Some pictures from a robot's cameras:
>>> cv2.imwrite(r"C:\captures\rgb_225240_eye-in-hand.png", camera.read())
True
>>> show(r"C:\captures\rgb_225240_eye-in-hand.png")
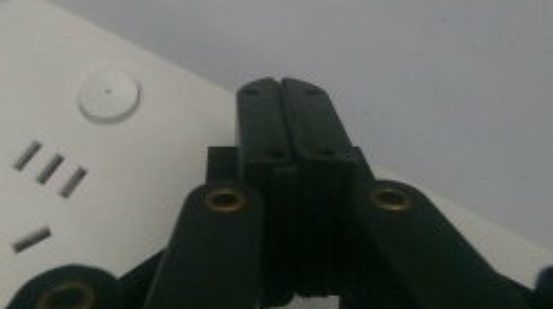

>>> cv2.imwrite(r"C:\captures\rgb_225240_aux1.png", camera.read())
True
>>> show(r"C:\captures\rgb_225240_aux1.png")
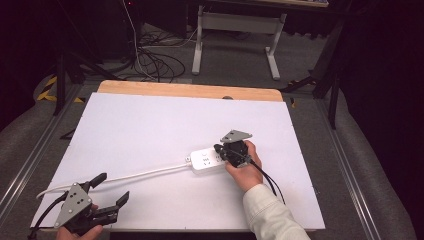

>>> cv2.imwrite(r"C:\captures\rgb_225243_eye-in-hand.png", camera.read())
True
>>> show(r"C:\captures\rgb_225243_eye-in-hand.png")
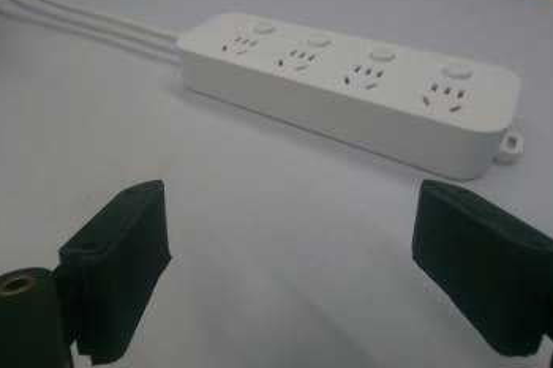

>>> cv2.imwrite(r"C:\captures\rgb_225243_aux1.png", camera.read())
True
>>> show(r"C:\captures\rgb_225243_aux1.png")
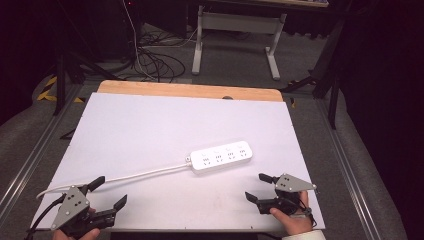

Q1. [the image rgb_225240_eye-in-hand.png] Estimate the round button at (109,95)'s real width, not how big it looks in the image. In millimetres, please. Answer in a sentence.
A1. For the round button at (109,95), the width is 14 mm.

